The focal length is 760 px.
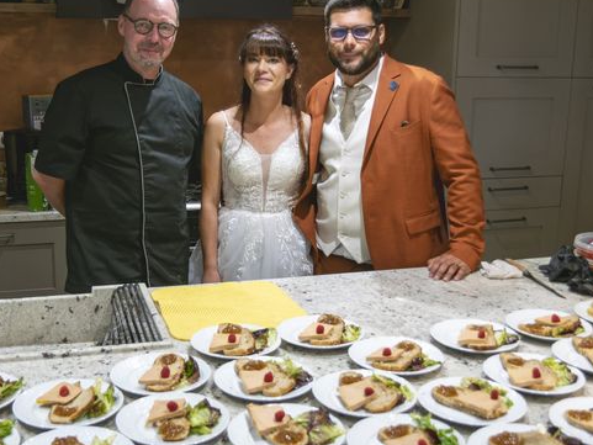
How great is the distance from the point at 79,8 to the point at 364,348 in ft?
7.79

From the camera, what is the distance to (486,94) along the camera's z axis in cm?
375

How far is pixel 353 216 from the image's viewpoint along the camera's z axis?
8.05 feet

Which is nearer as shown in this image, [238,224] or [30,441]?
[30,441]

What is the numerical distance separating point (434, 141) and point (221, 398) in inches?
50.1

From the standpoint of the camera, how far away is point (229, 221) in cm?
261

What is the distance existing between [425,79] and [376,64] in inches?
6.7

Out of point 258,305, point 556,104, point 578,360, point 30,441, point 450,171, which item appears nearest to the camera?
point 30,441

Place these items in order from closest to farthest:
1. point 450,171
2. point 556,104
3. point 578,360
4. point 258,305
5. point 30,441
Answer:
point 30,441 → point 578,360 → point 258,305 → point 450,171 → point 556,104

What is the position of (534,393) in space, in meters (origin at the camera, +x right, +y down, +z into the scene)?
(0.45, 0.32, 1.46)

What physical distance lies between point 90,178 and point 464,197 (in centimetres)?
119

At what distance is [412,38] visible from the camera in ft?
13.1

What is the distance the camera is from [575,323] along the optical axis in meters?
1.76

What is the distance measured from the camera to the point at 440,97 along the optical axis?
2415 mm

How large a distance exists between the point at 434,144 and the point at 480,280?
1.60 feet

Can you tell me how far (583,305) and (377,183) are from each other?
0.75m

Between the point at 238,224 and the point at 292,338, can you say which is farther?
the point at 238,224

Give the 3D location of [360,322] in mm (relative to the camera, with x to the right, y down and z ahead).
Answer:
(152, 237, 1829)

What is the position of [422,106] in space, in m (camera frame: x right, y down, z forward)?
(0.40, -0.37, 2.42)

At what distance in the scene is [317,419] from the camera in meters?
1.31

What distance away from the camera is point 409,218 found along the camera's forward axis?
2.43 metres

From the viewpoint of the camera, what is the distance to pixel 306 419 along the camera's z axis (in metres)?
1.31
